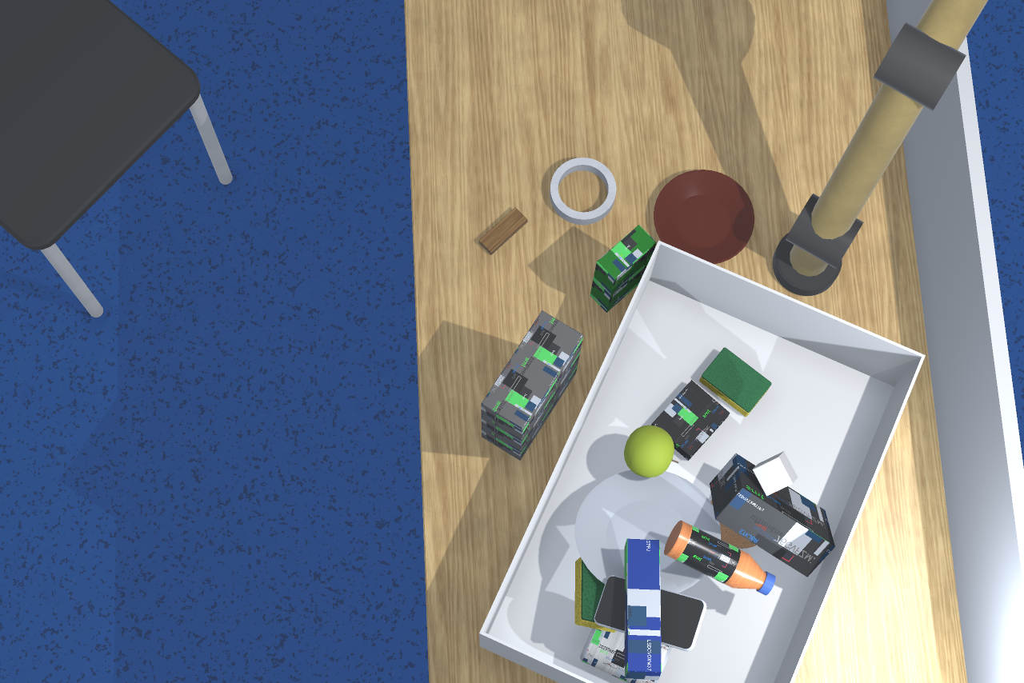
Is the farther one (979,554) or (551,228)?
(551,228)

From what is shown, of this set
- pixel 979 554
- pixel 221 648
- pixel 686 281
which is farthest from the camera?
pixel 221 648

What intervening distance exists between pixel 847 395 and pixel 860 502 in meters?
0.23

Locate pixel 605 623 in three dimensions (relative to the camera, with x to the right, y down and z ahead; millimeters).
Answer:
(125, 378, 2314)

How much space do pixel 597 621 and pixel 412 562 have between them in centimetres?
108.9

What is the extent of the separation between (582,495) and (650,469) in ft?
0.46

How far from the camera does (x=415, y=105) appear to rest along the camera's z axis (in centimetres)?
265.0

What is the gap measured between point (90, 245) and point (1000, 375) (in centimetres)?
199.4

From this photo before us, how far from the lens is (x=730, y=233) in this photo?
2594 mm

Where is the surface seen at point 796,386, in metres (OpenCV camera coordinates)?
(0.418, 0.066, 2.534)

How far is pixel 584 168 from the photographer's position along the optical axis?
2.62 metres

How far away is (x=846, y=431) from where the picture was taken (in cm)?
251.7

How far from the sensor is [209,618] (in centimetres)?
332.7

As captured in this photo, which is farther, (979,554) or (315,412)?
(315,412)

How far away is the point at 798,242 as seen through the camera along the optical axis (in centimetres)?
242.9

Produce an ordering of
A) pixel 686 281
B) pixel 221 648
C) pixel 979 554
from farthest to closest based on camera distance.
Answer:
pixel 221 648 > pixel 686 281 > pixel 979 554

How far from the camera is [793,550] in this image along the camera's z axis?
2.37 metres

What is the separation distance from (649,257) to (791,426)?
32.6cm

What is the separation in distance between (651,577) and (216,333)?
4.763 ft

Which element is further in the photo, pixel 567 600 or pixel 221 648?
pixel 221 648

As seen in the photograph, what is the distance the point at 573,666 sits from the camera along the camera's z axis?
7.939ft

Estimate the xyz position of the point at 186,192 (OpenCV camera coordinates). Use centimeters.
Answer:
(-67.1, -30.8, 356.3)

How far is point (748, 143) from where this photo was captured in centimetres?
264.1
